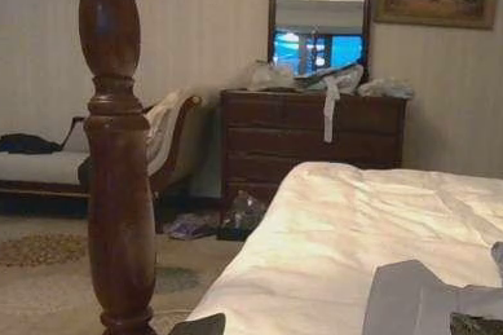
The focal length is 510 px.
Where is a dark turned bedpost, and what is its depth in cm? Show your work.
Position in the image: (117, 149)
Edge pixels: (87, 137), (146, 134)
Size in the image = √((146 - 87)² + (137 - 134)²) = 59 px
Real size ≈ 7.9 cm
Depth = focal length · real size / size in the image = 510 · 7.9 / 59 = 68.3 cm
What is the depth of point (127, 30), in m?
0.694
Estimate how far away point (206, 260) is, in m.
2.705
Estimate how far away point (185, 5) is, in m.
3.599
